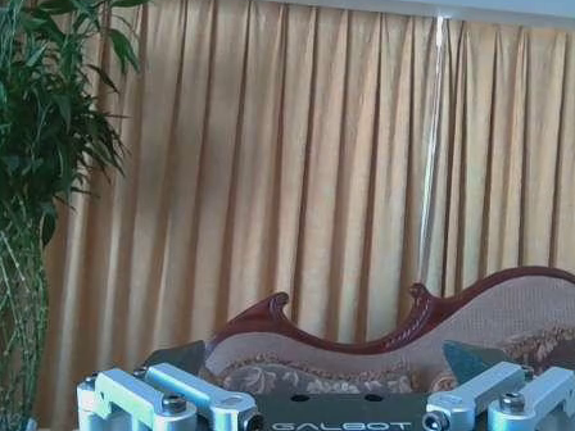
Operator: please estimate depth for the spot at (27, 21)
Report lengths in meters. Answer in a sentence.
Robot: From the lens, the spot at (27, 21) is about 1.9 m away.
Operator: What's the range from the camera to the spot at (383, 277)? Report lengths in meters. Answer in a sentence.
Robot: The spot at (383, 277) has a depth from the camera of 2.5 m.
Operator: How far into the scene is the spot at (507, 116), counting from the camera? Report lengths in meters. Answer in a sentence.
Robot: In camera coordinates, the spot at (507, 116) has a depth of 2.7 m.
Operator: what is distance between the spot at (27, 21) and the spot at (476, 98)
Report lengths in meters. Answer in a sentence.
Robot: The distance separating the spot at (27, 21) and the spot at (476, 98) is roughly 2.1 m.
